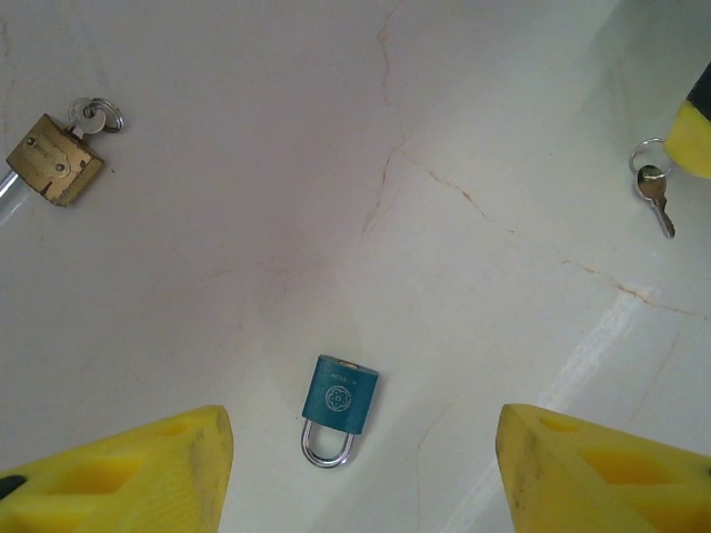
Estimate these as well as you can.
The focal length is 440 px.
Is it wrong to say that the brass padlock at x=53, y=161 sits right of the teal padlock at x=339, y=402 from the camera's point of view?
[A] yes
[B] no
[A]

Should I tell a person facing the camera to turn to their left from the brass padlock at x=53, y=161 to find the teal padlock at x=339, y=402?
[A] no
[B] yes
[B]

